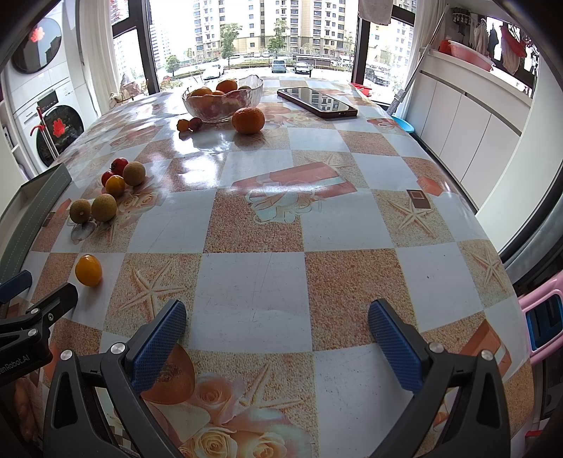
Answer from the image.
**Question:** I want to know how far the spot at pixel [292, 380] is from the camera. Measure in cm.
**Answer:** 9.1 cm

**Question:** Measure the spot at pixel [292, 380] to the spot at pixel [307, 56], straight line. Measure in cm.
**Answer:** 311.2 cm

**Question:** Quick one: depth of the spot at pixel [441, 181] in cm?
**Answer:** 18.6 cm

